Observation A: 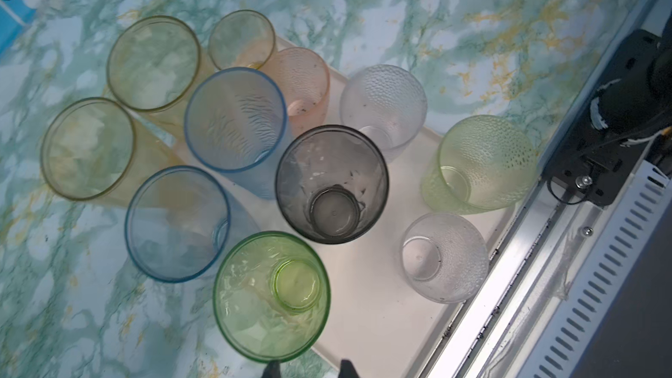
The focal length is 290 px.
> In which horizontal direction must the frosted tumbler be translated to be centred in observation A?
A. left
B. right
B.
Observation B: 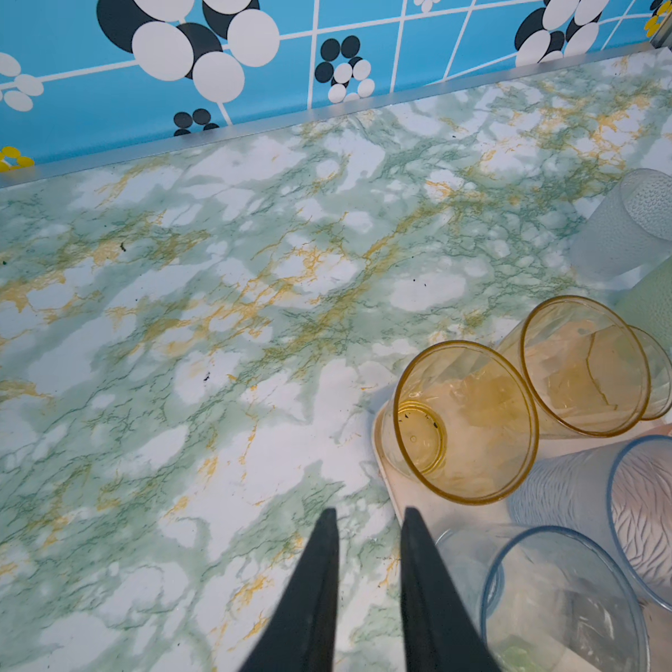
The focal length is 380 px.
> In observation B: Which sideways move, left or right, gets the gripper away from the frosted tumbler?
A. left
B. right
A.
